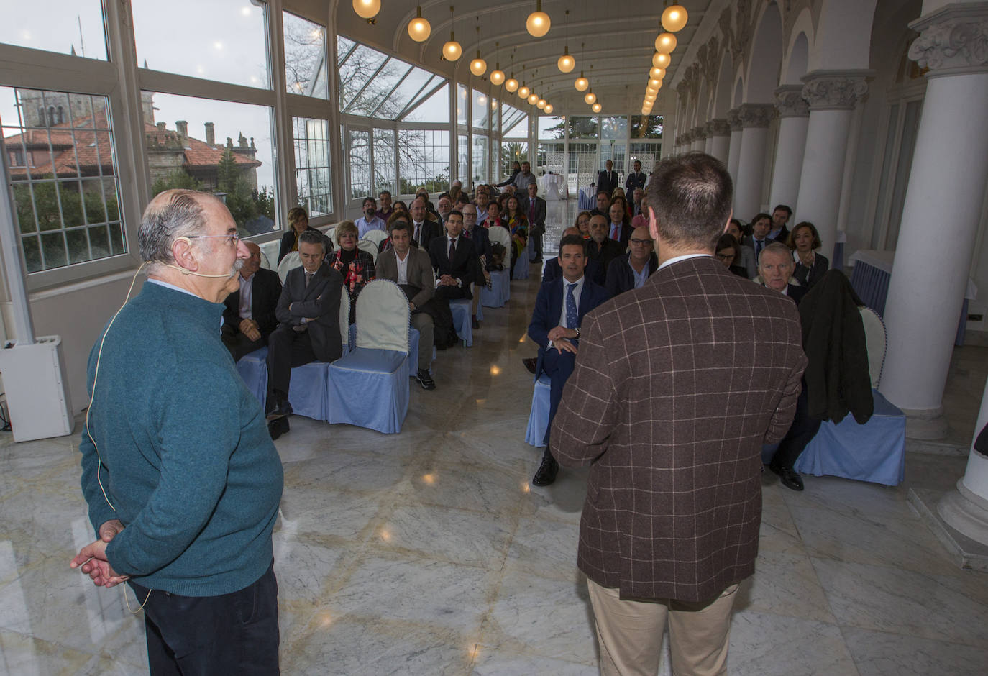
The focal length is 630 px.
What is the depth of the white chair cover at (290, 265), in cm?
596.9
